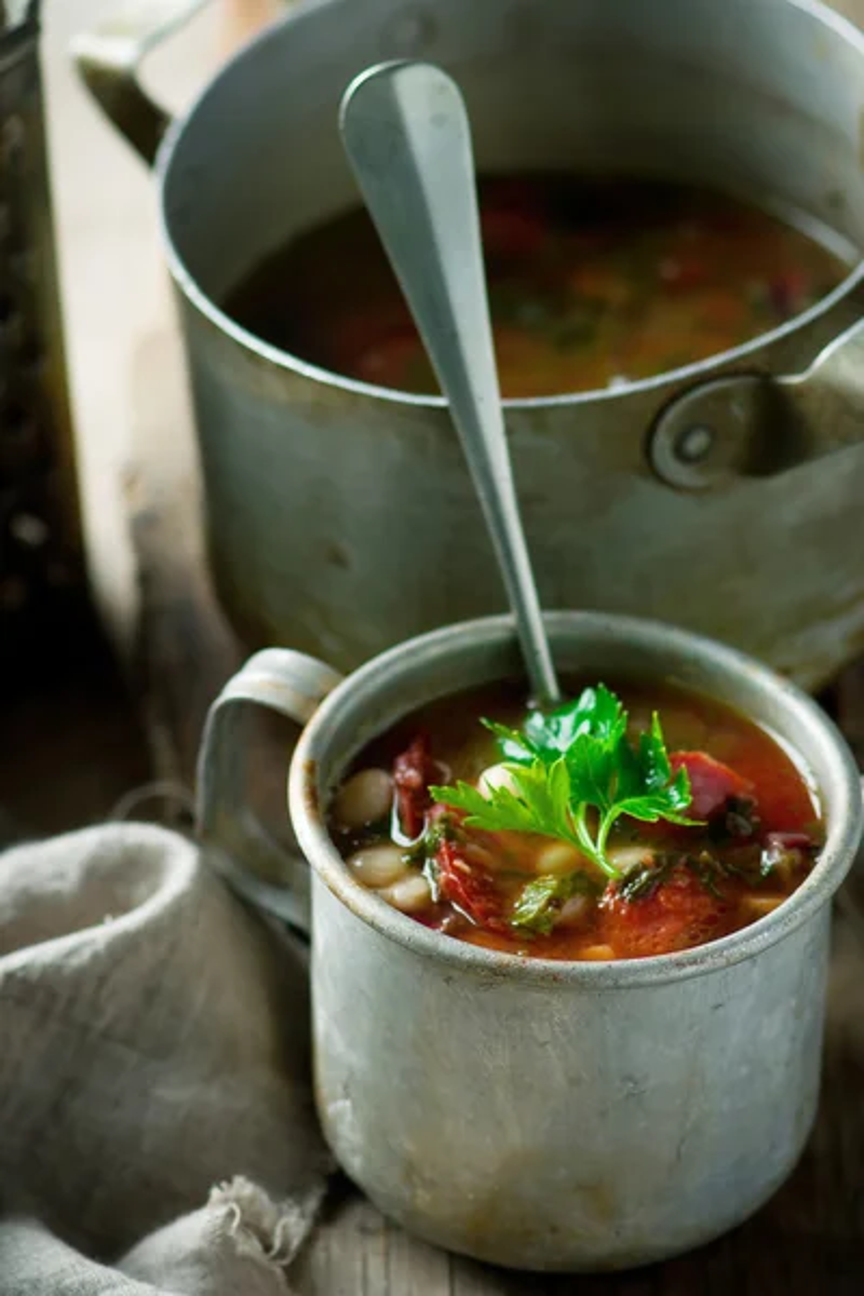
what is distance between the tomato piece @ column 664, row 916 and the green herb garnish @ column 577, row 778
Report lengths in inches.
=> approx. 1.1 inches
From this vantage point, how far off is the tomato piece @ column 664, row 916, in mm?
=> approx. 505 millimeters
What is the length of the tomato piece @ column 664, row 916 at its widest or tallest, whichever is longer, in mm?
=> approx. 22 millimeters
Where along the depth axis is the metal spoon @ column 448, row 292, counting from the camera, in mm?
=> approx. 551 millimeters
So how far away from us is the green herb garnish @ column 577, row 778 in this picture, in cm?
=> approx. 51.6 centimeters
